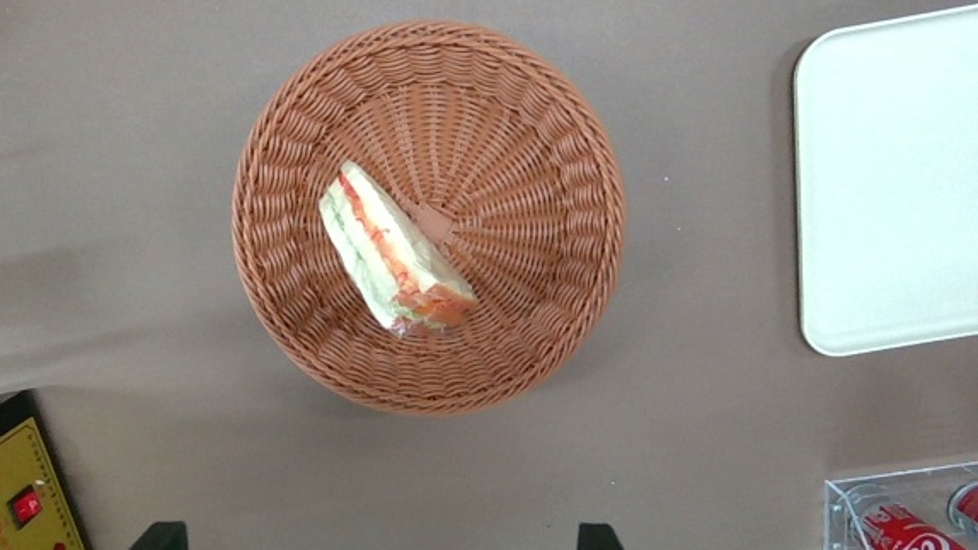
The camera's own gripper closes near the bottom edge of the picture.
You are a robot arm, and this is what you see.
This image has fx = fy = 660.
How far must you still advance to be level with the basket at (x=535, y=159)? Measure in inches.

14.9 in

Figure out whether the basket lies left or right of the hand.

Right

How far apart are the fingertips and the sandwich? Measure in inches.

11.7 in

